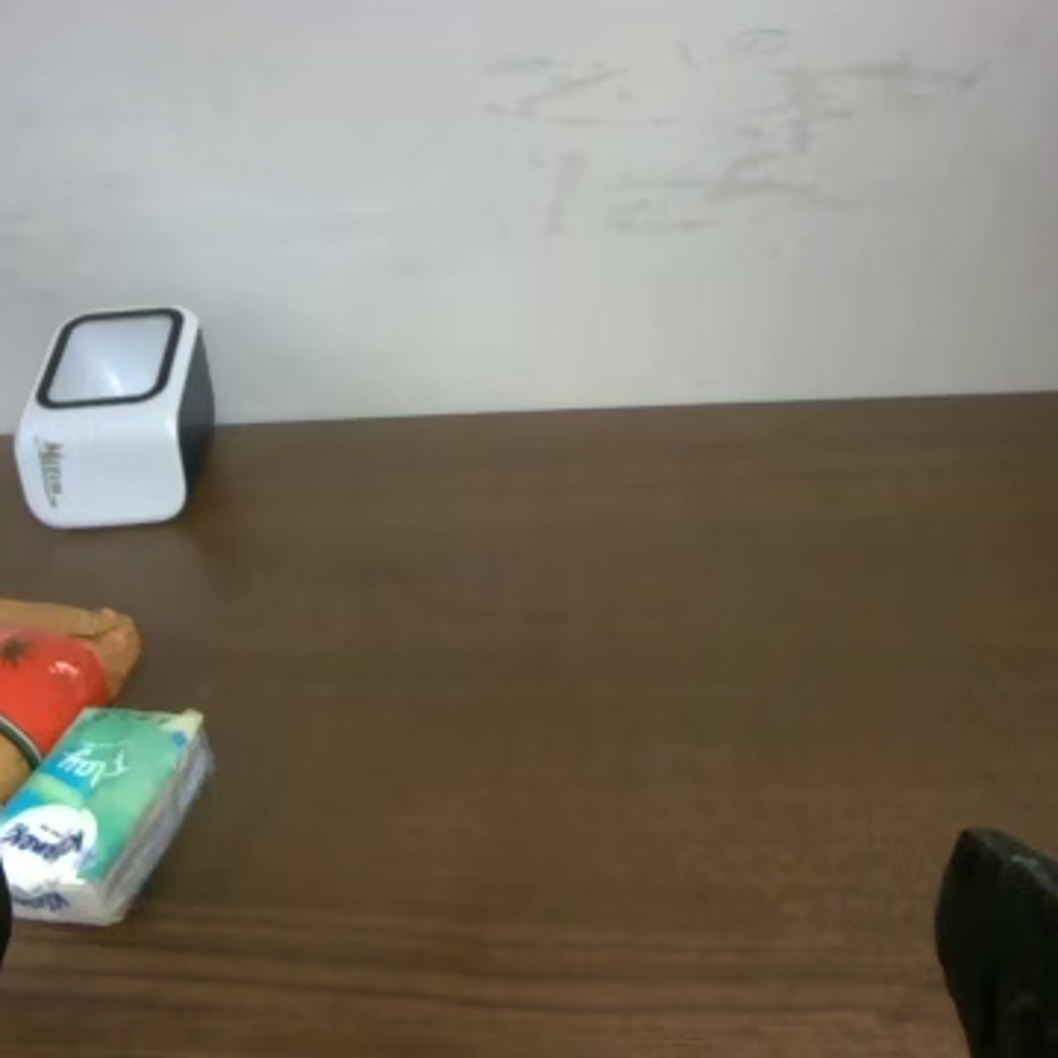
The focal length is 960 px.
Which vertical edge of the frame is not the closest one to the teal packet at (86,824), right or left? Right
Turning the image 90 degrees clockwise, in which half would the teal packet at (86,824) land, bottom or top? Top
